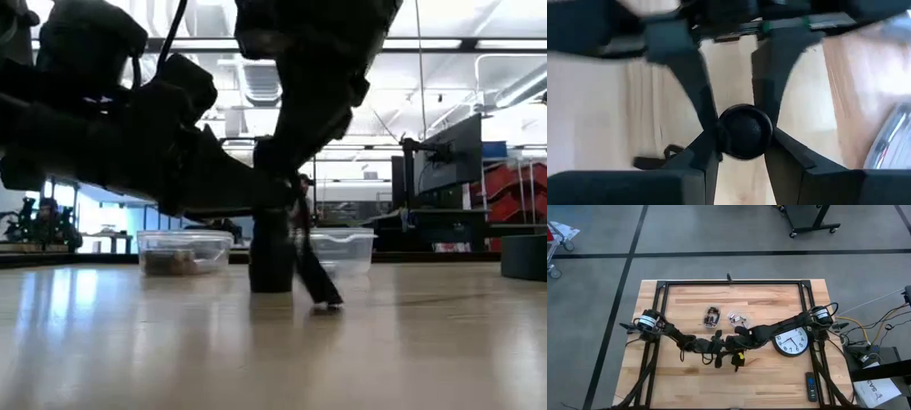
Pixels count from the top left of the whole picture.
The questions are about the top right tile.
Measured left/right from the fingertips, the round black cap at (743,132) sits 0.4 cm to the left.
